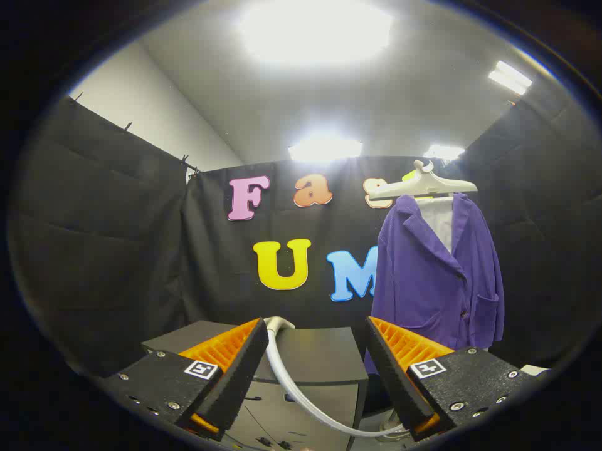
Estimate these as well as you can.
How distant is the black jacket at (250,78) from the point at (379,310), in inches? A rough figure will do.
Not in view.

how far away is the point at (480,218) from the camera in this shot
Give it in inches. A rough figure will do.
17

Do you have the purple jacket in sight? (yes/no)
Yes.

